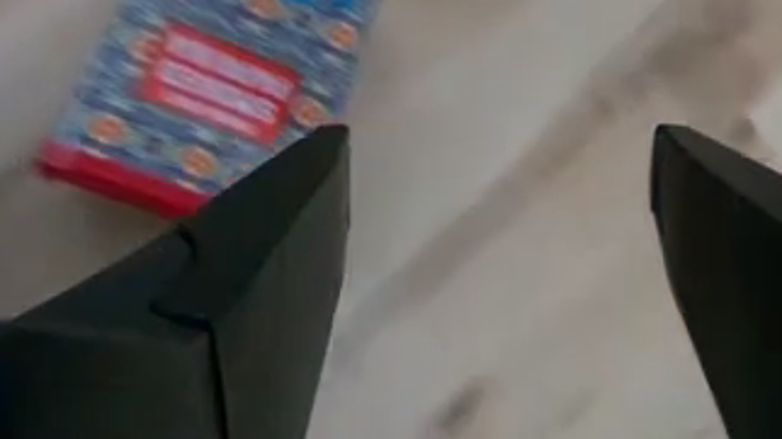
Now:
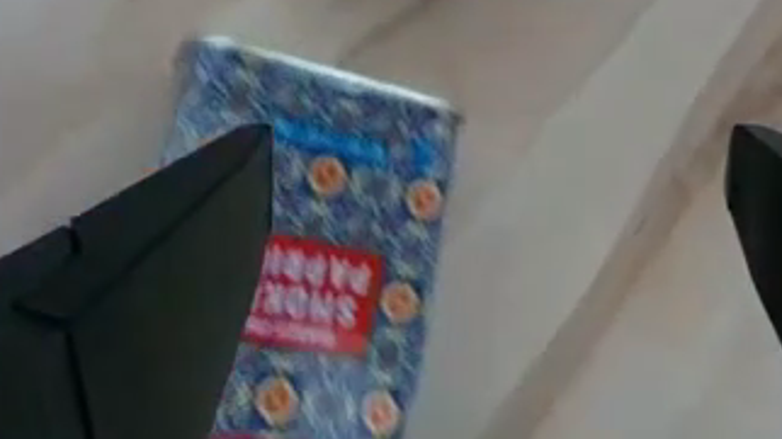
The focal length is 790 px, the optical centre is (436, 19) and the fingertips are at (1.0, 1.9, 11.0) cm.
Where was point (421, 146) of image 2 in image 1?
out of view
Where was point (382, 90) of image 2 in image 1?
out of view
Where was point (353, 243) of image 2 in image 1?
[278, 59]
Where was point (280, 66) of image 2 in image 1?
out of view
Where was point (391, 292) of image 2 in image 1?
[306, 104]
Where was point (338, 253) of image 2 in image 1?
[264, 64]
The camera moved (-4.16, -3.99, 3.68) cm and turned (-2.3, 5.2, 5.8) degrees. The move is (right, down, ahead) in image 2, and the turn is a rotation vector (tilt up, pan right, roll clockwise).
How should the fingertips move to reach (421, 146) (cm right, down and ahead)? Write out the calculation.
Same point in image 1: out of view, so can't triangulate
Depth ≈ 17.3 cm
Right of the camera = (x - centre x) · depth / focal length = (421 - 436) · 17.3 / 790 = -0.3 cm
Down from the camera = (y - centre y) · depth / focal length = (146 - 19) · 17.3 / 790 = 2.8 cm
From the fingertips = (right, down, depth) - fingertips = (-0.3, 2.8, 17.3) - (1.0, 1.9, 11.0) = (-1.3, 0.9, 6.3) cm
Between the fingers? no
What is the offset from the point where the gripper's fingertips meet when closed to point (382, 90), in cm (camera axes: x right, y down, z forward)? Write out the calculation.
Same point in image 1: out of view, so can't triangulate
Depth ≈ 17.1 cm
Right of the camera = (x - centre x) · depth / focal length = (382 - 436) · 17.1 / 790 = -1.2 cm
Down from the camera = (y - centre y) · depth / focal length = (90 - 19) · 17.1 / 790 = 1.5 cm
From the fingertips = (right, down, depth) - fingertips = (-1.2, 1.5, 17.1) - (1.0, 1.9, 11.0) = (-2.2, -0.4, 6.1) cm
Between the fingers? no
